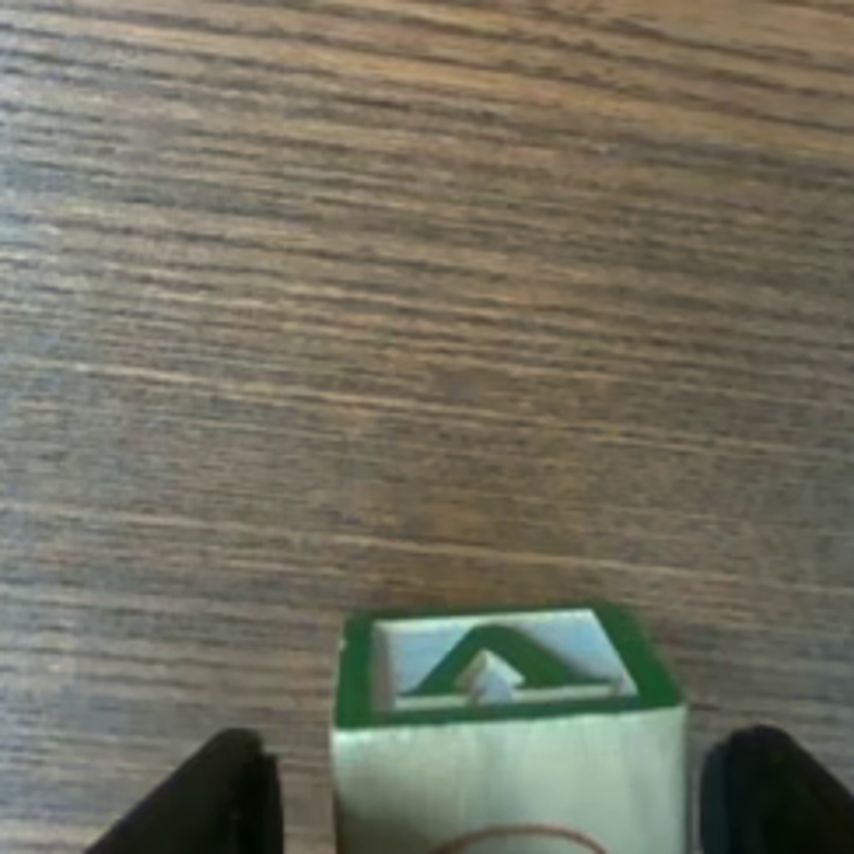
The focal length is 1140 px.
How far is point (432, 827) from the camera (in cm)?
9.3
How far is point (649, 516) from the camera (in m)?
0.12
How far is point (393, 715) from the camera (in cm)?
9.6
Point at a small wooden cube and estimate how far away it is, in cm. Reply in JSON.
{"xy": [512, 712], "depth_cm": 9.5}
